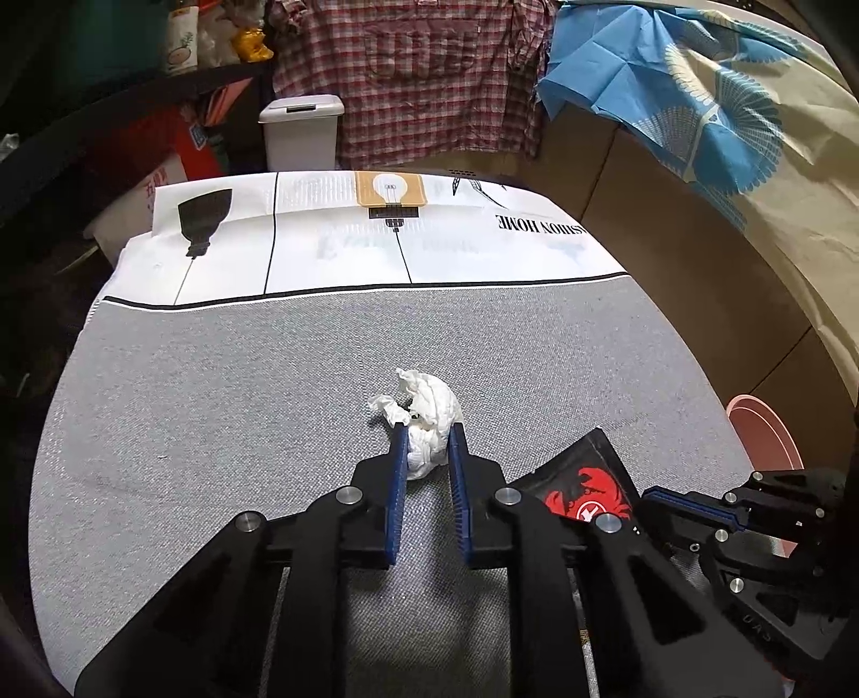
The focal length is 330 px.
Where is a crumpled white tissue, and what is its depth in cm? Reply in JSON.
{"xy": [429, 407], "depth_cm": 13.0}
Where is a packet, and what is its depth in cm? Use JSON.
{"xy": [585, 483], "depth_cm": 13.8}
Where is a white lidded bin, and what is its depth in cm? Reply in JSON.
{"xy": [301, 134], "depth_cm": 58.3}
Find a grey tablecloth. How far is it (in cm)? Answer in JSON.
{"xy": [214, 403], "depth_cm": 13.7}
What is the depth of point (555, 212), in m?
0.313
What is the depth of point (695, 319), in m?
0.474
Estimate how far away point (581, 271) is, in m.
0.255
